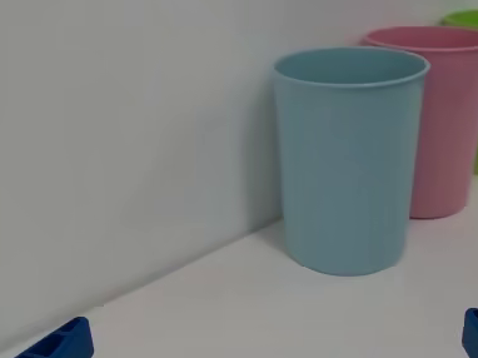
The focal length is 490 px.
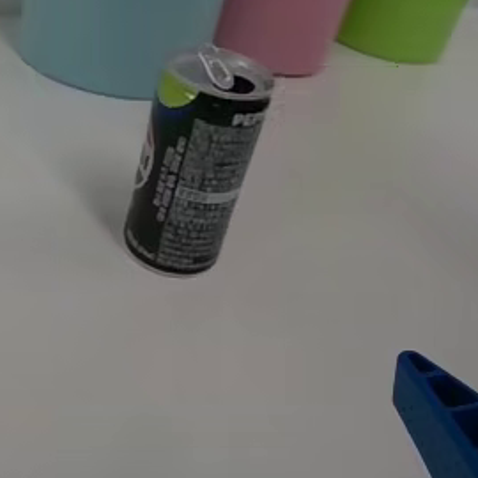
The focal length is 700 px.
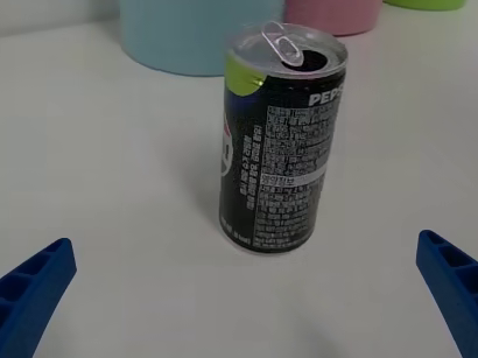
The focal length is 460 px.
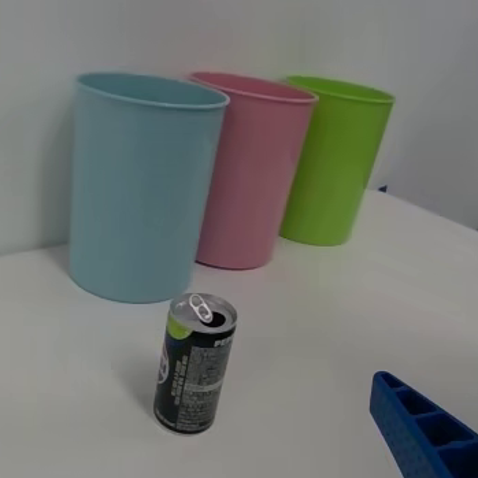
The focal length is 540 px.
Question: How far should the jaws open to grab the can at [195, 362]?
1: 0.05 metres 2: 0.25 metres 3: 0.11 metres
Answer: 1

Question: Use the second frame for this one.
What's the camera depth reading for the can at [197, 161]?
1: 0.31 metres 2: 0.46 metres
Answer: 1

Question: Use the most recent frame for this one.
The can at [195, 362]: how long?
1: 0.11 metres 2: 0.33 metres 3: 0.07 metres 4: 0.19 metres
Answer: 1

